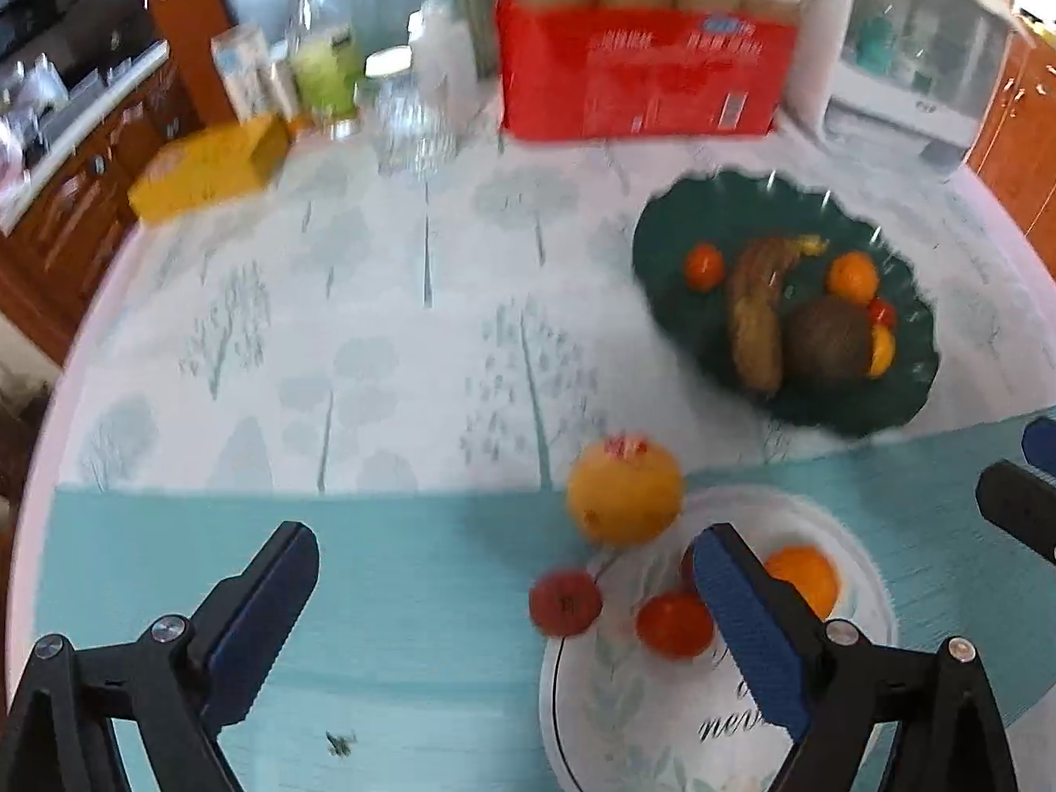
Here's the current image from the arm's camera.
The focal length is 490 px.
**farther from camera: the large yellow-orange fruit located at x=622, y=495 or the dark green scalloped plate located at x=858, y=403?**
the dark green scalloped plate

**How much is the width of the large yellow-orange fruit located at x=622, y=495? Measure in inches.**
2.1 in

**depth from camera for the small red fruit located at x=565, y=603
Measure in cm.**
20.0 cm

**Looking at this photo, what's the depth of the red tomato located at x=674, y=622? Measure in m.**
0.190 m

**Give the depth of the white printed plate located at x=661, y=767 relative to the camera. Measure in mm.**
175 mm

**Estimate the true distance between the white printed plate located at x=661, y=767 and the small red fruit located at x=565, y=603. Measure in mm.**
105 mm

